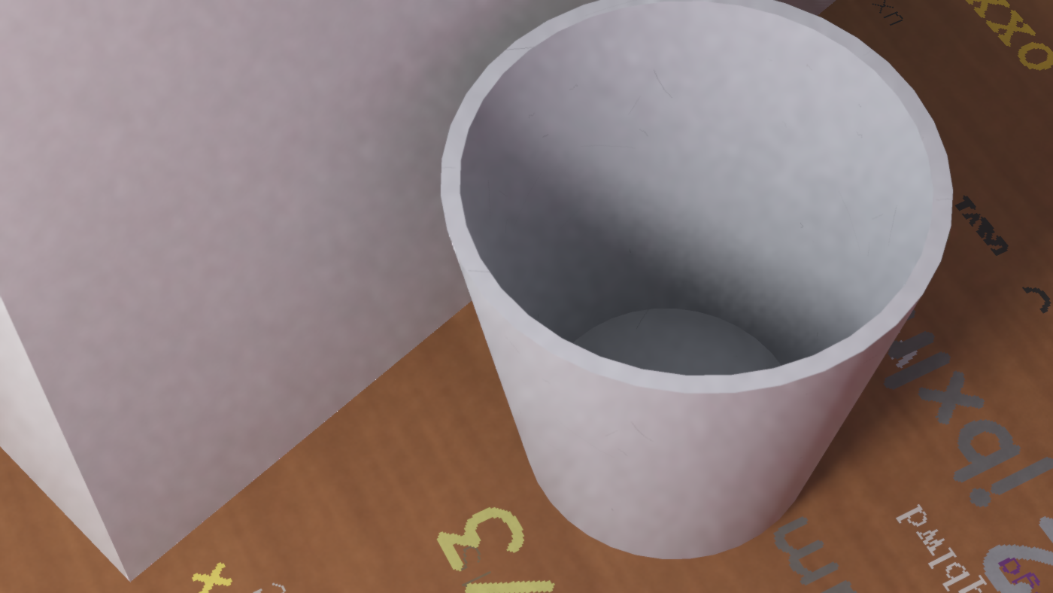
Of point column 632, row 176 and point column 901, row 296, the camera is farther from point column 632, row 176.
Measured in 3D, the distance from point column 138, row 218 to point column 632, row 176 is 10 cm.
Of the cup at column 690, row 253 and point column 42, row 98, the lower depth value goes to point column 42, row 98.
